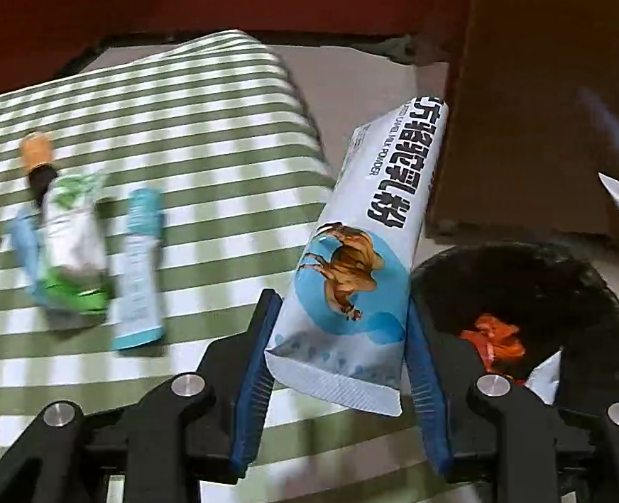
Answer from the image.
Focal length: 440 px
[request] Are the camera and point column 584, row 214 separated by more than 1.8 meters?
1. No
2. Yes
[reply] 1. No
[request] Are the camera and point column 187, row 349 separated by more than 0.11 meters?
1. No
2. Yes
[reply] 2. Yes
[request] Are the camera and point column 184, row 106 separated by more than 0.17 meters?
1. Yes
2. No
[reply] 1. Yes
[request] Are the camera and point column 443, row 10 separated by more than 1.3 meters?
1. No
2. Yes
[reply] 1. No
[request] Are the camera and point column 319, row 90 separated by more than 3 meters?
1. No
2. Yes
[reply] 1. No
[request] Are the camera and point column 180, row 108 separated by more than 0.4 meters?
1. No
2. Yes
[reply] 1. No
